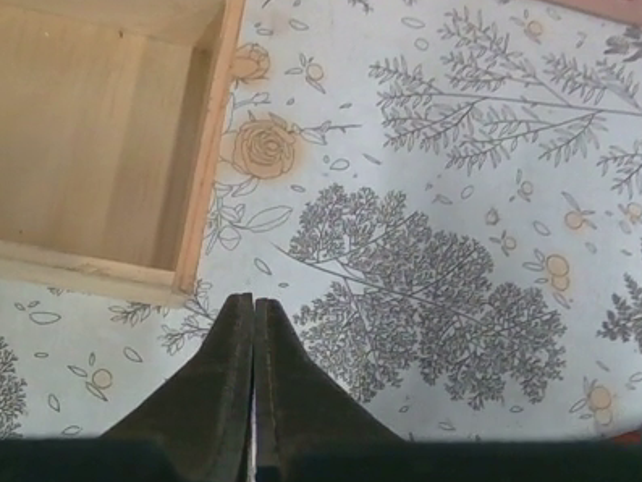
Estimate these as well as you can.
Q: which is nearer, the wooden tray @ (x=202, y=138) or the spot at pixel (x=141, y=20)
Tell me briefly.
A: Looks like the wooden tray @ (x=202, y=138).
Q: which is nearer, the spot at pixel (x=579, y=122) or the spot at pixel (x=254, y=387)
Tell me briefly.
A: Looks like the spot at pixel (x=254, y=387).
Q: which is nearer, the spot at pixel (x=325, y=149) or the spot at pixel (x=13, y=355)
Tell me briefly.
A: Looks like the spot at pixel (x=13, y=355).
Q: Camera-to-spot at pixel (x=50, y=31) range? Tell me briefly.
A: Approximately 27.6 centimetres.
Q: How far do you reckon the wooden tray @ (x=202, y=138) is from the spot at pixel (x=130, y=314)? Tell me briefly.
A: Approximately 7.7 centimetres.
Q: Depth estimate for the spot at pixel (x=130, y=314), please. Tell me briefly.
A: 26.6 centimetres from the camera.
